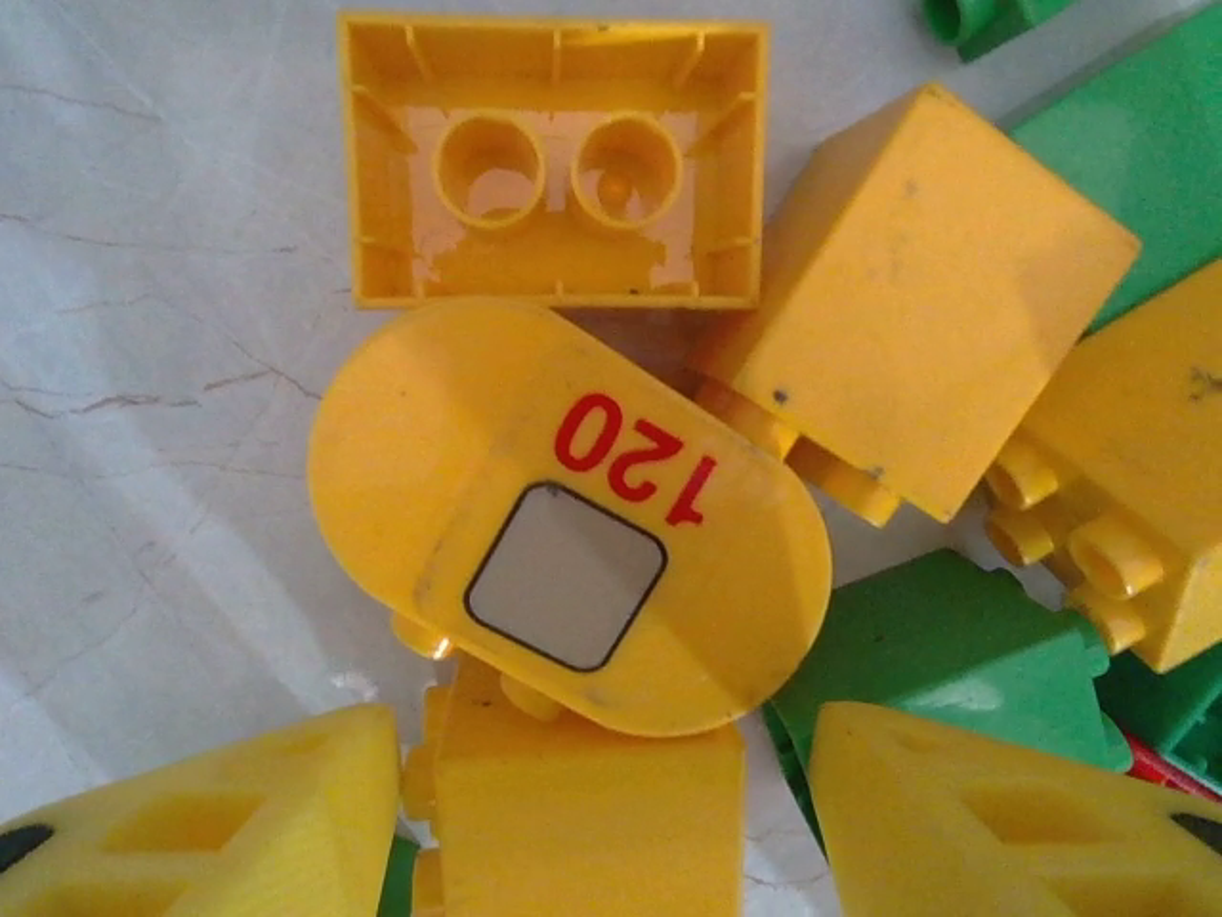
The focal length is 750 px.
How long do you think the rounded yellow lego near (575, 518) is?
Roughly 6.2 cm.
Give me the width of the rounded yellow lego near (575, 518), please.
Around 3.7 cm, I'd say.
Estimate how far from the lens the rounded yellow lego near (575, 518) is.
Somewhere near 8.4 cm.
